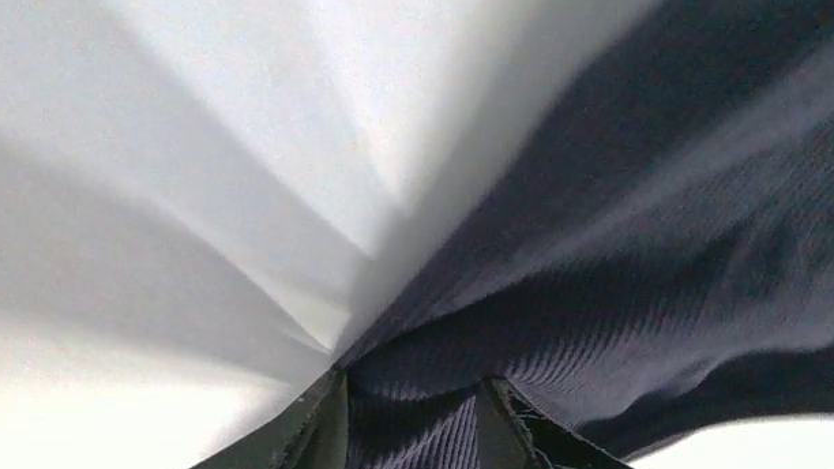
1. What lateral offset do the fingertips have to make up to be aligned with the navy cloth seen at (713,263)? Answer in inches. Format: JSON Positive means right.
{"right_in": 2.9}
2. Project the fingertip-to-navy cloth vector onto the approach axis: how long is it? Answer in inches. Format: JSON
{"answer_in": 0.6}
